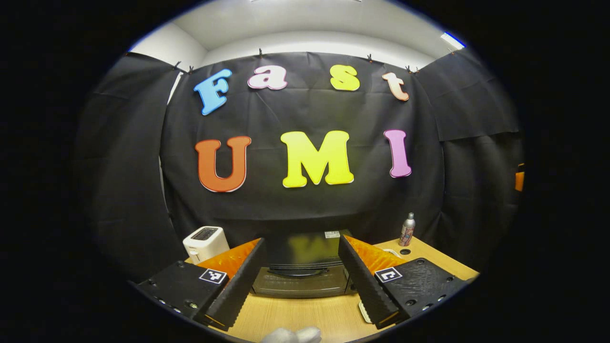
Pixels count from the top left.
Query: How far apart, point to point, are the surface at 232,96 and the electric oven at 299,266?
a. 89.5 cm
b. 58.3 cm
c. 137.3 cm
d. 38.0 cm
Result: a.
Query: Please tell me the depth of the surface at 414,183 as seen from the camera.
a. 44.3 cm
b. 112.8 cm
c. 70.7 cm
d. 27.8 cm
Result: c.
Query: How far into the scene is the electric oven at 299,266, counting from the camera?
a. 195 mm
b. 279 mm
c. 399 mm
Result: b.
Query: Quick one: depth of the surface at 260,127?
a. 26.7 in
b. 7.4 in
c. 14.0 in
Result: a.
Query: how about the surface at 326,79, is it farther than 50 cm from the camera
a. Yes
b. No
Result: a.
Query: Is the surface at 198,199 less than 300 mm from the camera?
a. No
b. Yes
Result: a.
